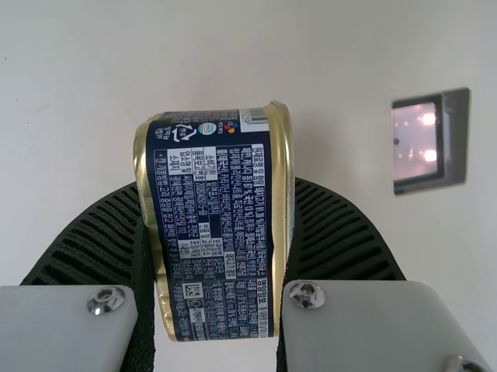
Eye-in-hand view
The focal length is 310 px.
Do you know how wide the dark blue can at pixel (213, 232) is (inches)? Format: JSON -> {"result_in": 1.8}
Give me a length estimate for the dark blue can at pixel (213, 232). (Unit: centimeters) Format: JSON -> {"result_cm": 7.9}
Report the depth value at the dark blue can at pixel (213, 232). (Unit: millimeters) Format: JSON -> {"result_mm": 95}
